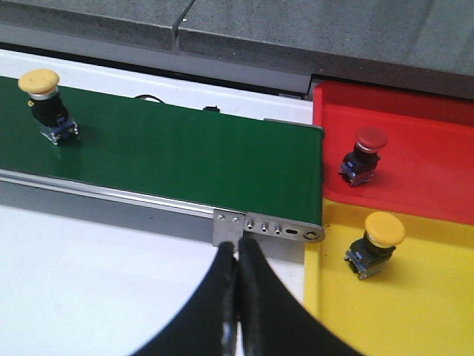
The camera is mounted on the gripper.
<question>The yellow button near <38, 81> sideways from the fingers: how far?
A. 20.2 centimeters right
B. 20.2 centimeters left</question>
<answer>B</answer>
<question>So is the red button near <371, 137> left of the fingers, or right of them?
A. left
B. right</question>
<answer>B</answer>
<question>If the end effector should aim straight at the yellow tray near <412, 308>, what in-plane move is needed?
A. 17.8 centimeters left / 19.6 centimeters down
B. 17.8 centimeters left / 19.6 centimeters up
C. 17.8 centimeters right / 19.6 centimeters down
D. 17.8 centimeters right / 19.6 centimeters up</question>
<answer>C</answer>
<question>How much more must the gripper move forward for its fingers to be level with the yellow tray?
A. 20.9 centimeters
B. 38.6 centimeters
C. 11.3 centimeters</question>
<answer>A</answer>
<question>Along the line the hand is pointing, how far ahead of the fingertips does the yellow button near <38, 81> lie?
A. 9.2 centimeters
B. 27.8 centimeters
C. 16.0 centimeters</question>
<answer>B</answer>
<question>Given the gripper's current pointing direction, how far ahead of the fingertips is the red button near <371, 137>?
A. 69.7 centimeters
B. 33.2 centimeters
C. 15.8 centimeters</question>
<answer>B</answer>
